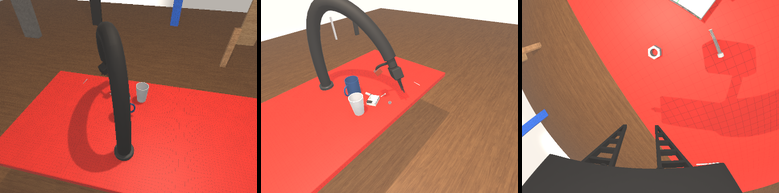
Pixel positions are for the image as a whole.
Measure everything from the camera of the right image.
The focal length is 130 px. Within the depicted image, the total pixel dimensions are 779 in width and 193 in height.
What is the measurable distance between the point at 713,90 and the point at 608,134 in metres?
1.568

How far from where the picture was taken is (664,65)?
0.173 metres

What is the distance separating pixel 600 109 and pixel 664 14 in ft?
4.385

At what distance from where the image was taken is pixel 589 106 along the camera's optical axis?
54.66 inches

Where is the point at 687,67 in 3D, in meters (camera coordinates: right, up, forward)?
(0.049, 0.038, 0.162)

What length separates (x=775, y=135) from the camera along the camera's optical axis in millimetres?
148

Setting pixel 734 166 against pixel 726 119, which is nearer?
pixel 726 119

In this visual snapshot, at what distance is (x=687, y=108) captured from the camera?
7.53 inches

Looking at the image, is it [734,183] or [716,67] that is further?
[716,67]

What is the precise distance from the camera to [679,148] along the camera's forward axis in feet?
0.788

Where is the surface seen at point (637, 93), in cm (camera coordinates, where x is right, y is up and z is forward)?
(-2.1, 0.5, 21.1)

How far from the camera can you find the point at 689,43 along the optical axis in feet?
0.482

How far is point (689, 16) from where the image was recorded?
0.130 m

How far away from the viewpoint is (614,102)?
1.192 meters

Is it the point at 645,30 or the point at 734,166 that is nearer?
the point at 645,30

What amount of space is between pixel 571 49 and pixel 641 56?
128.2 centimetres

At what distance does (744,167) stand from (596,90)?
128.5 cm
